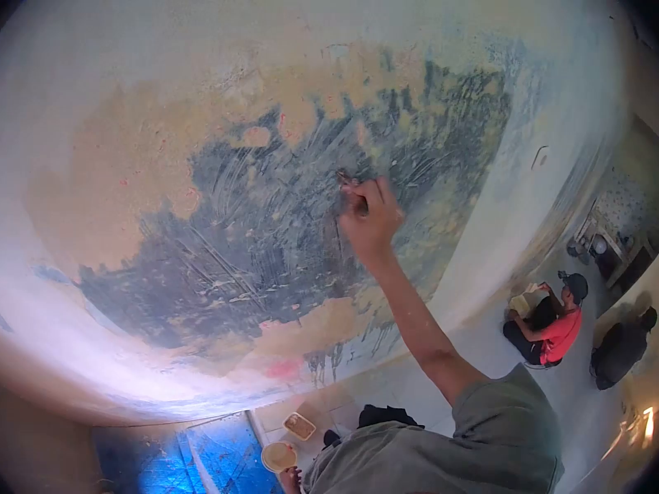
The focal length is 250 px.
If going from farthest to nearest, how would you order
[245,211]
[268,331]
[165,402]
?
[165,402] → [268,331] → [245,211]

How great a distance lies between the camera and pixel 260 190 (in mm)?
314

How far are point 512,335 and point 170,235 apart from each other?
6.563 feet

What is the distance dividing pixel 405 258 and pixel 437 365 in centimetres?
26.7

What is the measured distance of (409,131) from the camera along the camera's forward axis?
32.7cm

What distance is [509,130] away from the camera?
1.290ft

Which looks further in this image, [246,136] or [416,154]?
[416,154]

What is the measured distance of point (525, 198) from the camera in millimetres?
649

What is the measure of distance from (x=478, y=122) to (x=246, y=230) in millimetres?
434

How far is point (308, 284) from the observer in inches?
19.90

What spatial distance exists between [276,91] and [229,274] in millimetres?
296

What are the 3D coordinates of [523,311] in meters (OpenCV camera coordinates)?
(1.515, 0.486, 1.497)

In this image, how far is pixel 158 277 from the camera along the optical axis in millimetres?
338

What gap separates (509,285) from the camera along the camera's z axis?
63.49 inches

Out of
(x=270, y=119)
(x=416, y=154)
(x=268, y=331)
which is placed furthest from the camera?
(x=268, y=331)

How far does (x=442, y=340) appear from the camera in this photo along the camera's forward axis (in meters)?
0.376

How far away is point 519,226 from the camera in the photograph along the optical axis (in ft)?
2.587

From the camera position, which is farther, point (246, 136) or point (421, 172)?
point (421, 172)

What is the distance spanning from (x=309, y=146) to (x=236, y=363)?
65.5 centimetres

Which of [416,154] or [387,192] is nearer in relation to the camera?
[387,192]

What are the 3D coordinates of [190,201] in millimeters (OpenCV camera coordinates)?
(-173, -57, 279)

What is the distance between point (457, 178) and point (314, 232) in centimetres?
30.2

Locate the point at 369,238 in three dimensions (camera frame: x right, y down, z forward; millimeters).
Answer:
(55, -11, 344)
